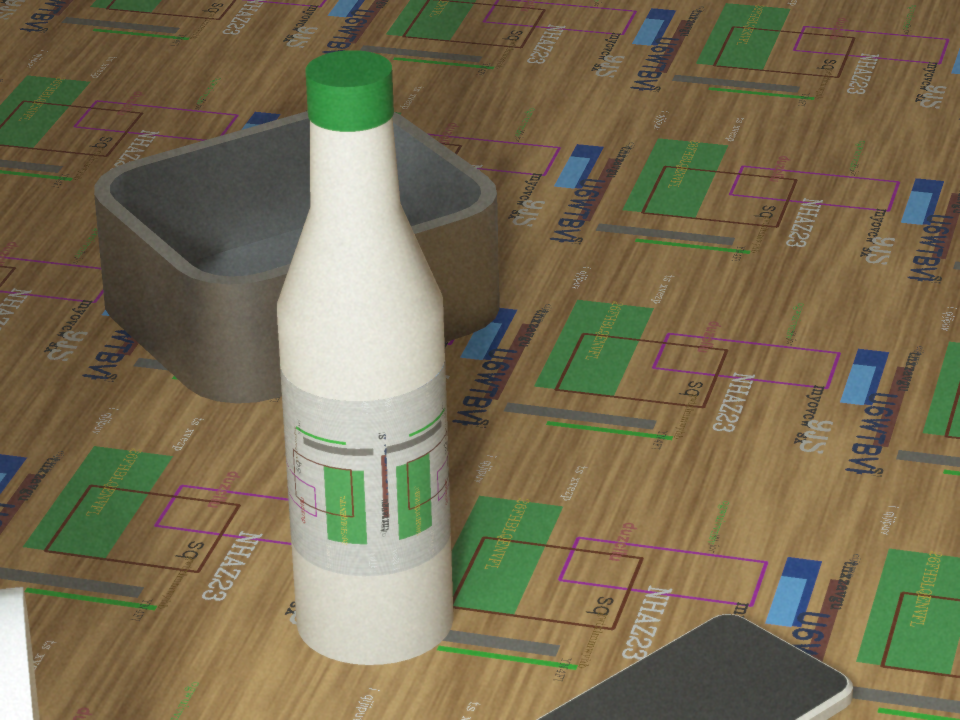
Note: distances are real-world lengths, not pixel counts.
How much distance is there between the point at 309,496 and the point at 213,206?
1.055 ft

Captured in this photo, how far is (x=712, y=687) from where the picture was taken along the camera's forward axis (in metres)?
1.160

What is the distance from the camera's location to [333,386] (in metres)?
1.132

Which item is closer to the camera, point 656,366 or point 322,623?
point 322,623

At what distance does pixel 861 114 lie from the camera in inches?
62.40

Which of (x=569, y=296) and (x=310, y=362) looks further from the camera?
(x=569, y=296)

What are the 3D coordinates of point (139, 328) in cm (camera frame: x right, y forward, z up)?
(-14.9, 139.8, 1.4)

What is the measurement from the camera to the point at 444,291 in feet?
4.546

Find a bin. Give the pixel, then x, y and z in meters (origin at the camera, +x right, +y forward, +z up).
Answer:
(258,229), at (-0.102, 1.475, 0.060)

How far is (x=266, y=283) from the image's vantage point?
133.2 centimetres

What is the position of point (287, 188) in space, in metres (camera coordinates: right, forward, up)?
(-0.089, 1.474, 0.079)

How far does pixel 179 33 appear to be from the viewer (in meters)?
1.688

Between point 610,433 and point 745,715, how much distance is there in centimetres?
21.2

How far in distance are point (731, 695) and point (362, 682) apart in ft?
0.450

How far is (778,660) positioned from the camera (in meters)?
1.174

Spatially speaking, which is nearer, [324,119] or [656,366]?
[324,119]

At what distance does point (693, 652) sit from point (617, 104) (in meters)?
0.484

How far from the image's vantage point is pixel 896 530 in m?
1.261
